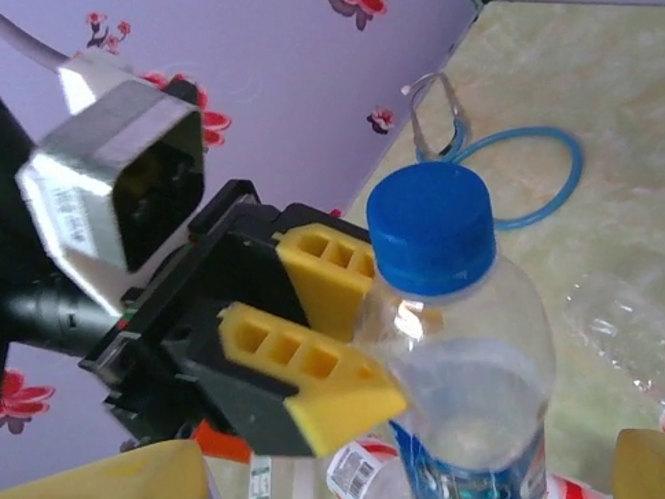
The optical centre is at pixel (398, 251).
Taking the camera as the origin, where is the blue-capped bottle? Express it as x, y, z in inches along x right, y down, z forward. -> (0.5, 0.6, 5.2)
